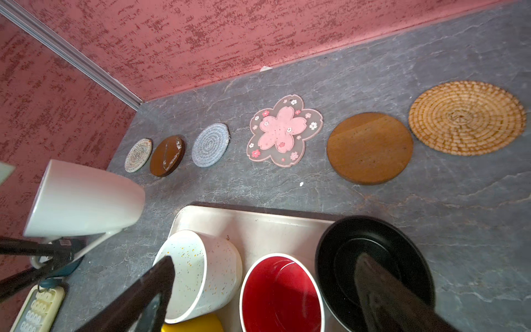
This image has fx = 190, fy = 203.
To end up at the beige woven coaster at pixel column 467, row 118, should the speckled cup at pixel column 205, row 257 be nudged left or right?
right

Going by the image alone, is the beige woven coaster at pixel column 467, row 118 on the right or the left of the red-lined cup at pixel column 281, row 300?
right

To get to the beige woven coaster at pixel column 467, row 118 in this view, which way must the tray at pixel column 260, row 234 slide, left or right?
right

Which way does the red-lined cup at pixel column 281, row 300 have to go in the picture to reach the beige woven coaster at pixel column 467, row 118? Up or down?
up

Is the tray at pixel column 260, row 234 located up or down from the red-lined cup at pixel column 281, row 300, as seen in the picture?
up

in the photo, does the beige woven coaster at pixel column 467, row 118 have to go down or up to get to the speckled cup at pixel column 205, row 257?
down

